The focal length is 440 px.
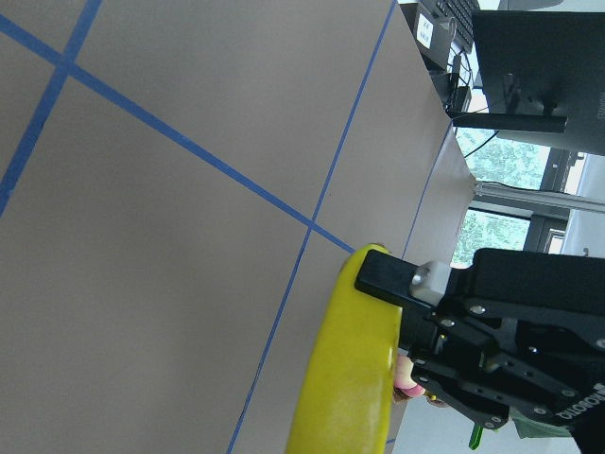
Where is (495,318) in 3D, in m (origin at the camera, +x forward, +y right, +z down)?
(0.191, 0.084, 0.039)

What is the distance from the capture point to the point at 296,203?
1.996 feet

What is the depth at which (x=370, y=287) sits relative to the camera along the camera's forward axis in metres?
0.204

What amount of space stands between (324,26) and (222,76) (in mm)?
196

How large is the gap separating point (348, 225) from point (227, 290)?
0.933 feet

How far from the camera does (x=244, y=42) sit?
467 mm

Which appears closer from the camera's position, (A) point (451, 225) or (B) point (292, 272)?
(B) point (292, 272)

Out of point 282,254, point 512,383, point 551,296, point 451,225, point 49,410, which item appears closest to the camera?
point 551,296

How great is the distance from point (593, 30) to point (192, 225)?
2.792 ft

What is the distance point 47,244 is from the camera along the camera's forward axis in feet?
1.133

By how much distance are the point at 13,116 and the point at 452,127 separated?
0.962m

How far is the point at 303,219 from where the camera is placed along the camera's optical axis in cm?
63.2

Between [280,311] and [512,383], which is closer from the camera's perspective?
[512,383]

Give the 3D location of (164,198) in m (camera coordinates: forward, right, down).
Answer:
(0.426, -0.135, -0.030)

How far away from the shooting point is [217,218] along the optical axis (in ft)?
1.609

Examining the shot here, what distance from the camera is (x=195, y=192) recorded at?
17.94 inches

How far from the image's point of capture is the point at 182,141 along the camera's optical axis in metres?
0.429

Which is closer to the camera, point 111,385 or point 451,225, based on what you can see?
point 111,385

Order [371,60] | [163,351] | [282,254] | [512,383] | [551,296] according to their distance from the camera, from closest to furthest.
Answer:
[551,296]
[512,383]
[163,351]
[282,254]
[371,60]

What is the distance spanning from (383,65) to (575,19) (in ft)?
1.376

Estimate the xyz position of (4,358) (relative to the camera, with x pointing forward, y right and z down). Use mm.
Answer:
(336, -230, 100)

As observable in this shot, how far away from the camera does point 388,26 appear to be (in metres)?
0.708

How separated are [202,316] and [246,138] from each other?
0.210m
